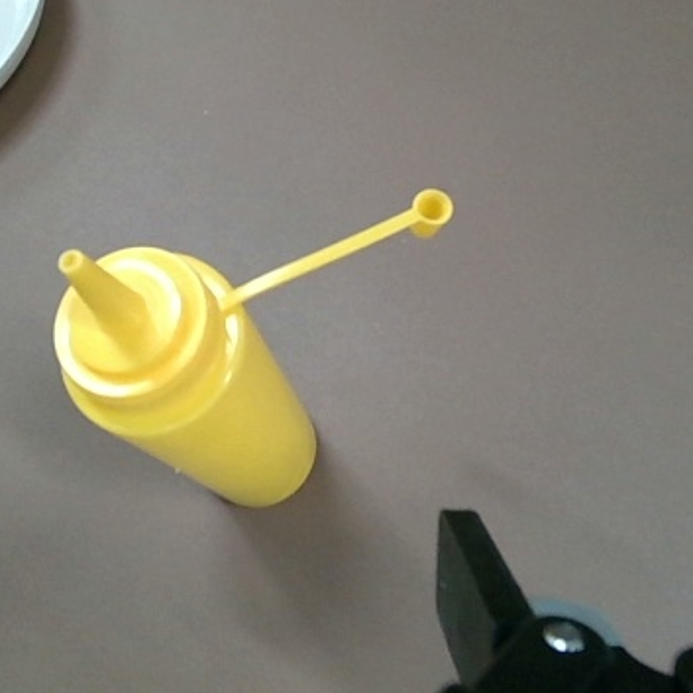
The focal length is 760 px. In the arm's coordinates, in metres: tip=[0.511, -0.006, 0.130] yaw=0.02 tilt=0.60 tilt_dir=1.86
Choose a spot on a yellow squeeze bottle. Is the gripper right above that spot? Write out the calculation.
Yellow squeeze bottle: at (169, 366)
Where the gripper would land: (308, 567)
Offset right in the image ≈ -0.009 m
Offset up in the image ≈ 0.032 m
Image right, in the arm's axes = (cos(yaw), sin(yaw)) = (cos(0.02), sin(0.02)) = (1.000, 0.020)
Image up, in the arm's axes = (-sin(yaw), cos(yaw)) = (-0.020, 1.000)
Move = offset right · image right + offset up · image up = -0.009 · (1.000, 0.020) + 0.032 · (-0.020, 1.000) = (-0.010, 0.032) m
Target = tip + move = (0.511, -0.006) + (-0.010, 0.032) = (0.501, 0.026) m
Length of the move = √((-0.010)² + 0.032²) = 0.034 m
Lined up (within 0.02 m)? 0.034 ≥ 0.02, so no
